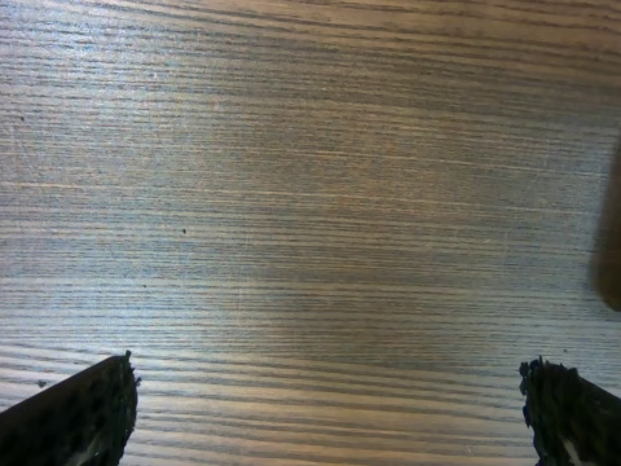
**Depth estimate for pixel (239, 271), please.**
15.8 cm.

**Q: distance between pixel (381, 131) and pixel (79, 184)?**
10.4 cm.

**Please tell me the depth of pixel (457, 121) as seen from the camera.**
13.9 cm.

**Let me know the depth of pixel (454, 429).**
18.3 cm.

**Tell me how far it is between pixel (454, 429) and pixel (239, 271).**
11.9 cm.

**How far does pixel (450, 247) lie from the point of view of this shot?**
15.4 cm.

